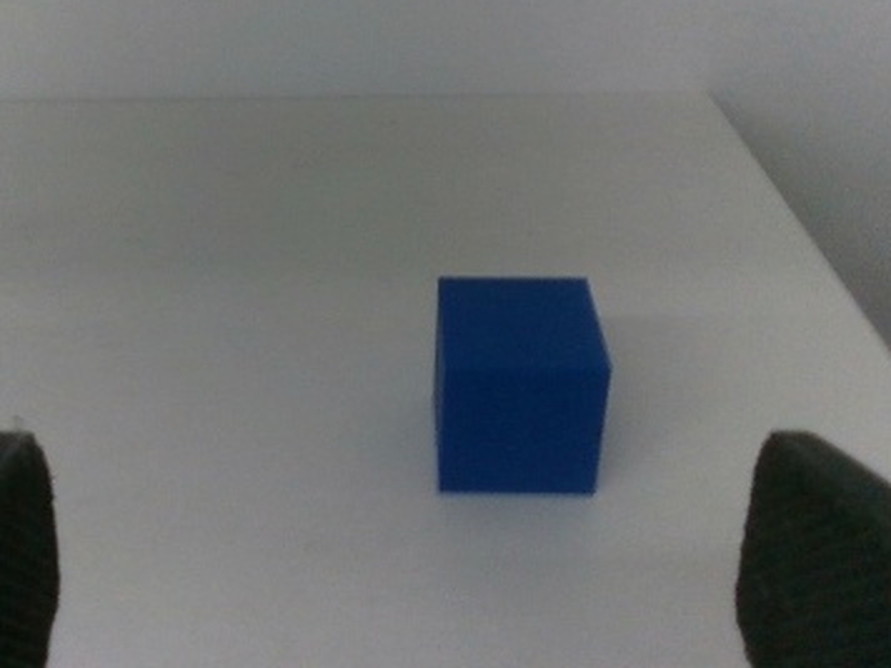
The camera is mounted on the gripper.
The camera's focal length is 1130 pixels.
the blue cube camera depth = 34.1 centimeters
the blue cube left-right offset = 4.7 centimeters to the right
